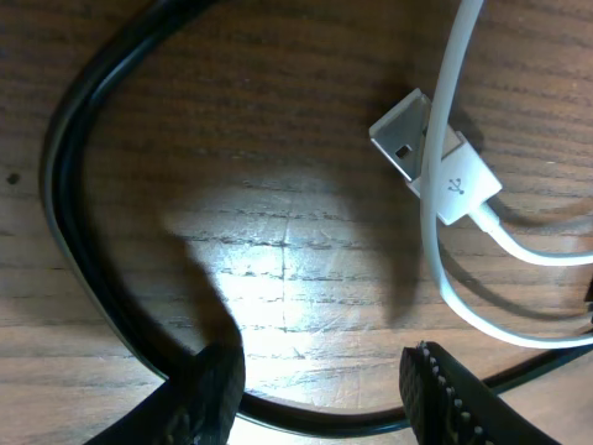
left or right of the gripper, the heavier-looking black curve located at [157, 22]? Left.
